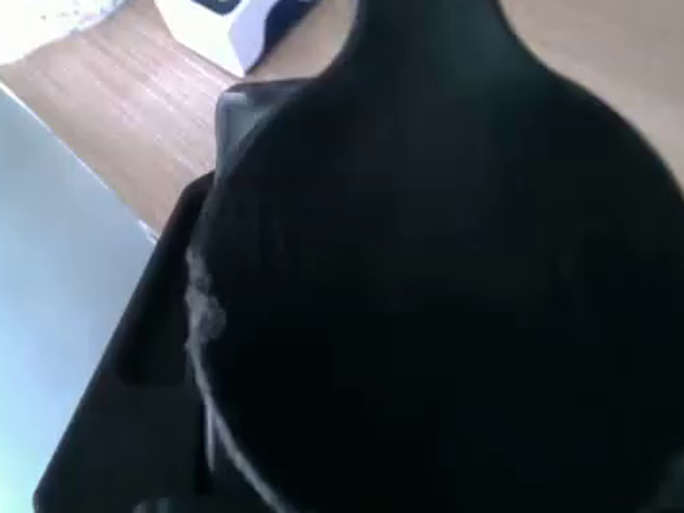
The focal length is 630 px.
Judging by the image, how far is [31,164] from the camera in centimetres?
161.1

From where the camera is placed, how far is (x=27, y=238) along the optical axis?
150.9 cm

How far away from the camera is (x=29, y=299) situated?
56.24 inches

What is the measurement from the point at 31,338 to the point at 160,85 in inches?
42.05

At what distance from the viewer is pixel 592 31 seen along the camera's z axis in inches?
17.72

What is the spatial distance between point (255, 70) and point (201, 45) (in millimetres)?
53

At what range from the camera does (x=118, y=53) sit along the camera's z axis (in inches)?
22.32

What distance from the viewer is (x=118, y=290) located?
1369 millimetres

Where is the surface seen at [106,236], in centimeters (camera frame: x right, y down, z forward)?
(-56.1, -4.8, 144.7)

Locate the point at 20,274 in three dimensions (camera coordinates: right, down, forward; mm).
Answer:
(-790, 47, 1467)

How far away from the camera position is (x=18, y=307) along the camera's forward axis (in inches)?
56.21

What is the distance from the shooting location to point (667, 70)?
1.395 feet

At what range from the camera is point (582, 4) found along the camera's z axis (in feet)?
1.514

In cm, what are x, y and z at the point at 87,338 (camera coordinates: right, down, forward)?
(-56.2, 18.2, 134.4)
